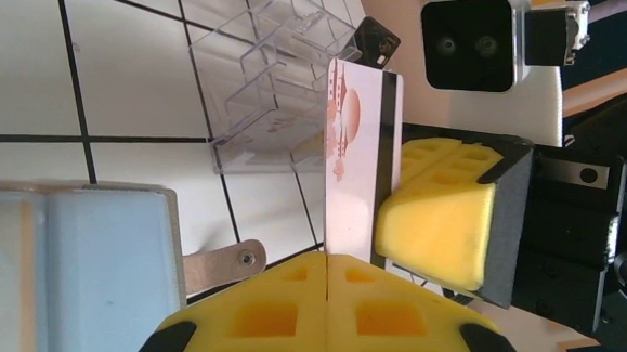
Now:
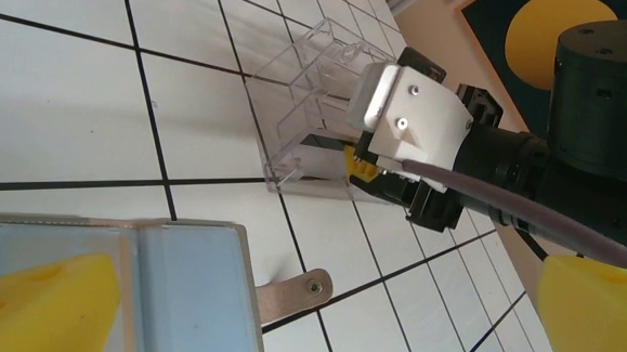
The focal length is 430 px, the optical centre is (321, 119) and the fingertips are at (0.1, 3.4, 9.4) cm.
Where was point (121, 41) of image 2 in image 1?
out of view
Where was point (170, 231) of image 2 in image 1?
[85, 195]
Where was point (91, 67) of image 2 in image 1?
out of view
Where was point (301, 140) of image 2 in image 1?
[252, 121]
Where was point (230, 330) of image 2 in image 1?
[149, 304]
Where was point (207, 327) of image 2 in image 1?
[123, 301]
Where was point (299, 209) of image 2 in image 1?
[240, 185]
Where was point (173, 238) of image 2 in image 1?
[89, 204]
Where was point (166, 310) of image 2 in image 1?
[75, 284]
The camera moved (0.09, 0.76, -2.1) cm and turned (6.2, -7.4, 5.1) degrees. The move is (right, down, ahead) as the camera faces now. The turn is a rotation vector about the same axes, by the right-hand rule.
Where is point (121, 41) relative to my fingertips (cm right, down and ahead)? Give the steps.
Match in image 1: out of view, so can't triangulate
Depth by eye ~ 29.0 cm
Right of the camera = (x - centre x) * depth / focal length = (121 - 321) * 29.0 / 430 = -13.5 cm
Down from the camera = (y - centre y) * depth / focal length = (41 - 119) * 29.0 / 430 = -5.3 cm
Offset = (right, down, depth) - fingertips = (-13.5, -5.3, 29.0) - (0.1, 3.4, 9.4) = (-13.6, -8.7, 19.6) cm
If I closed now, would that point be between the fingertips? no
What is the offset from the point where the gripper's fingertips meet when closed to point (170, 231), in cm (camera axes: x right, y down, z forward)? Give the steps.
Match in image 1: (85, 195)
Lens distortion: small
With the camera's turn undone = (85, 195) rotated by (-6.2, 7.4, -5.1) degrees = (157, 256)
Shift in y = 256 - 231 = 25 px
Pixels from centre = 256 - 119 = 137 px
Depth = (focal length * move down - pixels from centre * move ahead) / shift = (430 * 0.76 - 137 * (-2.1)) / 25 = (326.8 - (-287.7)) / 25 = 614.5 / 25 = 24.6 cm
Right of the camera = (x - centre x) * depth / focal length = (170 - 321) * 24.6 / 430 = -8.6 cm
Down from the camera = (y - centre y) * depth / focal length = (231 - 119) * 24.6 / 430 = 6.4 cm
Offset = (right, down, depth) - fingertips = (-8.6, 6.4, 24.6) - (0.1, 3.4, 9.4) = (-8.7, 3.0, 15.2) cm
If I closed now, would that point be between the fingertips? no
